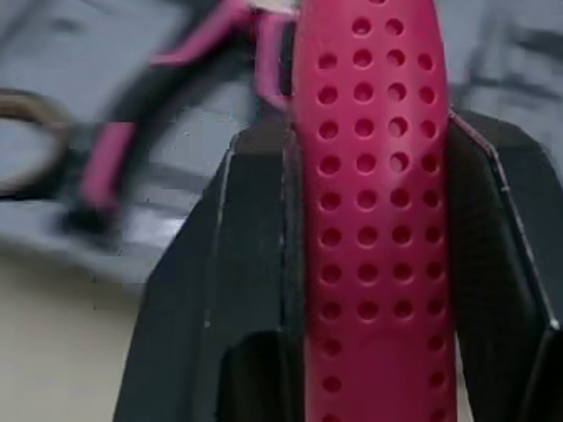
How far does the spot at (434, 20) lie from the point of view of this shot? 3.5 inches
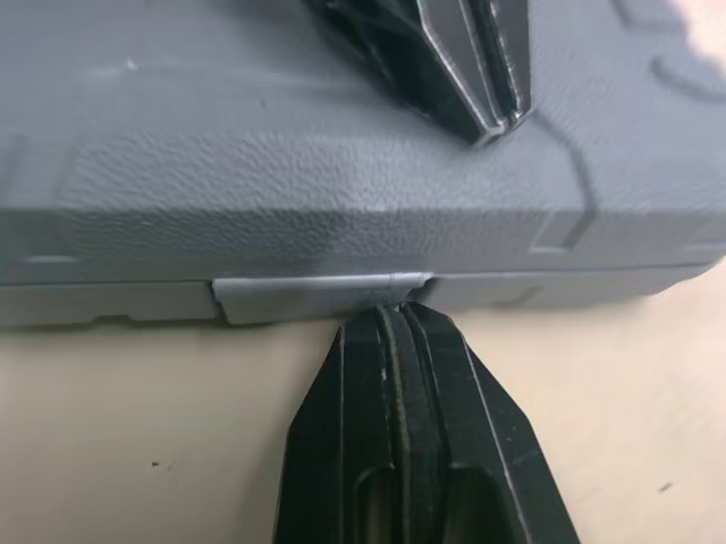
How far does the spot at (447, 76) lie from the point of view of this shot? 2.6 inches
